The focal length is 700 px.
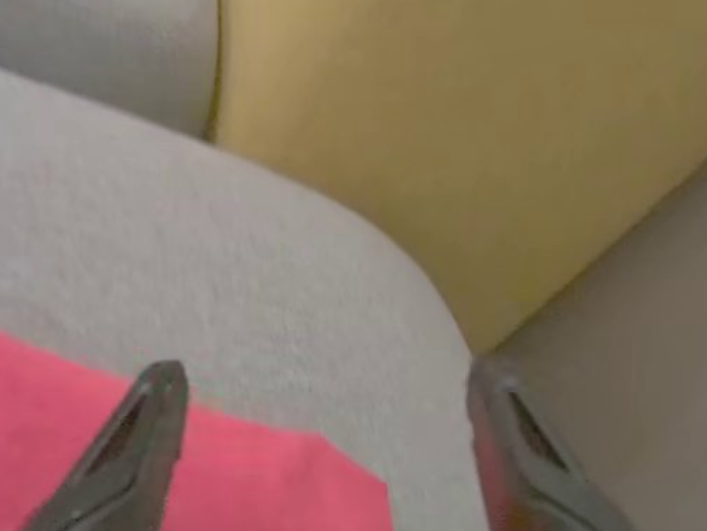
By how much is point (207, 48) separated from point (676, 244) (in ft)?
1.218

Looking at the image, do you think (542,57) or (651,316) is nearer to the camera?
(542,57)

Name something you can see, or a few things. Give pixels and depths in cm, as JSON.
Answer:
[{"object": "yellow cushion", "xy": [513, 14], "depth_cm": 40.5}]

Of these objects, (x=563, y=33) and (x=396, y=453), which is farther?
(x=563, y=33)

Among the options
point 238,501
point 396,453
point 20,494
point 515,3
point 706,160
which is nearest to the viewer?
point 20,494

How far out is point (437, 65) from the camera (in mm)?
422

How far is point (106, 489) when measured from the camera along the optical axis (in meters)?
0.078

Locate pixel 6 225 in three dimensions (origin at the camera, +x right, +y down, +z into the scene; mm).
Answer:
(-113, -13, 223)

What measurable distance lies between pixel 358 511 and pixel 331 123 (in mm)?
303

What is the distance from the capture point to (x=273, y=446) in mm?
181

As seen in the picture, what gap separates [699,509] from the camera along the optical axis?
1.625 ft

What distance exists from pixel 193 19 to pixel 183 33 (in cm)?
1.5

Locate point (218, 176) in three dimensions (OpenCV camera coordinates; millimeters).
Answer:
(-63, -41, 327)

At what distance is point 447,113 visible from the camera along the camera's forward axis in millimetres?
445

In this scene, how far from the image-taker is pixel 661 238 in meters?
0.543

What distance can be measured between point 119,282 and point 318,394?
3.22 inches

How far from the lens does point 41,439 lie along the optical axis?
0.135 metres

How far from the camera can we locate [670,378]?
51.2cm
